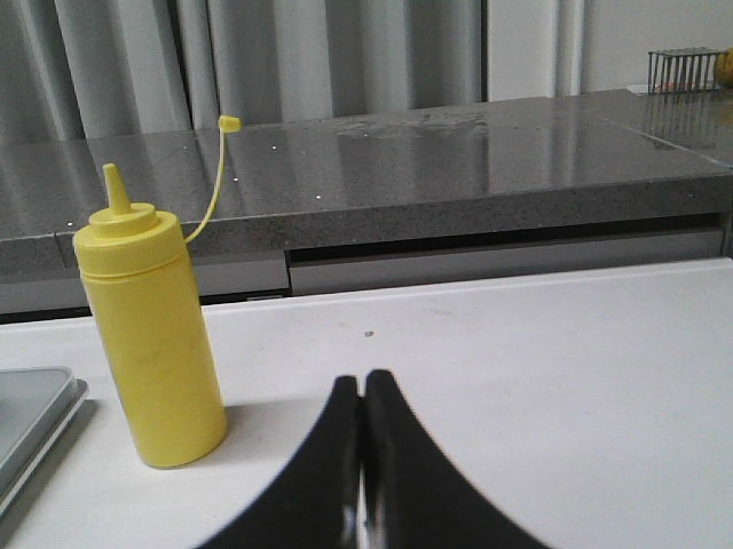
<question>how far is point (86, 276) from point (466, 422) in real life
Report lengths in cm. Just the number.</question>
<answer>26.4</answer>
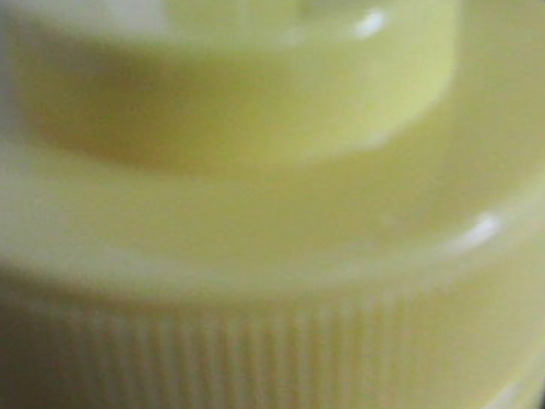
<question>how far is point (309, 79) from point (542, 338) in real life
Report lengths in cm. Just the number.</question>
<answer>3.5</answer>
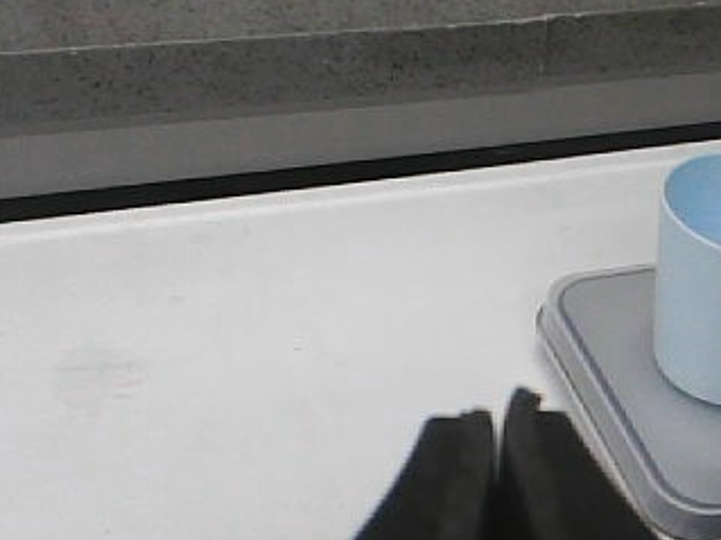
<question>how far is point (125, 482) from point (487, 364) in real life
Report lengths in cm. Just the number.</question>
<answer>16.5</answer>
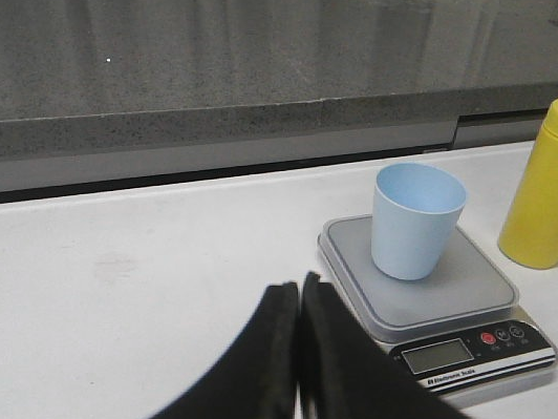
<question>how far is point (305, 413) from point (108, 377) in real life
Report lengths in cm. Just the number.</question>
<answer>33.6</answer>
